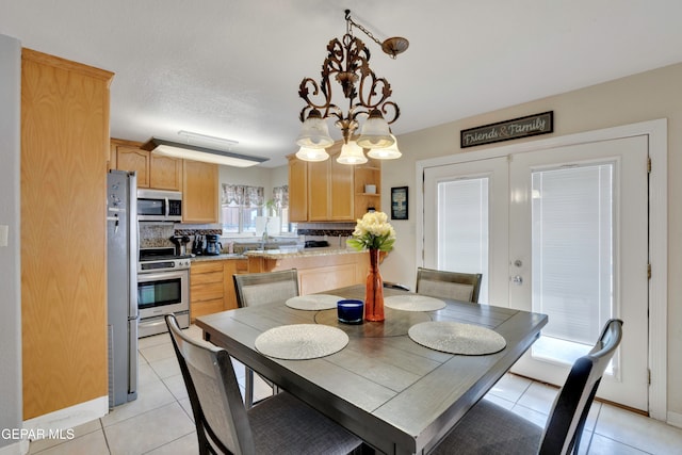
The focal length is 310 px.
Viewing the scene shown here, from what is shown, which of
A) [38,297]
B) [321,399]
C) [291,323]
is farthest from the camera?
[38,297]

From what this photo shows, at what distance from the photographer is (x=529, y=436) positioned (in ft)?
3.83

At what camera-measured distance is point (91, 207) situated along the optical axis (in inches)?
80.7

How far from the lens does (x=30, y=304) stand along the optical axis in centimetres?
185

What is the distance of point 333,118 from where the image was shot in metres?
3.16

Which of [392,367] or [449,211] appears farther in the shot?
[449,211]

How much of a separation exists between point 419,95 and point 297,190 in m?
2.45

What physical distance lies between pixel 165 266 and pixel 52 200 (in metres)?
1.93

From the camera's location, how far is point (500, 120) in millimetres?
2785

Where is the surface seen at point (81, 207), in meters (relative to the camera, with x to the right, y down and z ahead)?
(-1.70, -0.13, 2.02)

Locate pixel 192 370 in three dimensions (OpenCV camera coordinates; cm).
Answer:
(-51, 49, 105)

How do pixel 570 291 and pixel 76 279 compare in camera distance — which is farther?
pixel 570 291

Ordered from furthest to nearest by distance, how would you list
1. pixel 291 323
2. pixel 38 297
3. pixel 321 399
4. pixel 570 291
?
1. pixel 570 291
2. pixel 38 297
3. pixel 291 323
4. pixel 321 399

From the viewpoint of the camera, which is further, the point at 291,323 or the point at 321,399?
the point at 291,323

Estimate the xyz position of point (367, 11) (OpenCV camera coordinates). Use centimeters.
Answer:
(13, -107, 153)

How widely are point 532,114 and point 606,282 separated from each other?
1.44 m

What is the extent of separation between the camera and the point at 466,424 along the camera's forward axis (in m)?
1.22

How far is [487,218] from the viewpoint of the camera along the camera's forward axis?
9.50 ft

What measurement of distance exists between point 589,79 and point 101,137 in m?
3.46

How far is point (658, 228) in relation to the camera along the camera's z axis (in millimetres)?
2074

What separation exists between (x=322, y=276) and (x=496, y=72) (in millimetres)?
2428

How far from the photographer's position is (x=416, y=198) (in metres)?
3.40

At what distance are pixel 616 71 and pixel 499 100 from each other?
2.42 ft
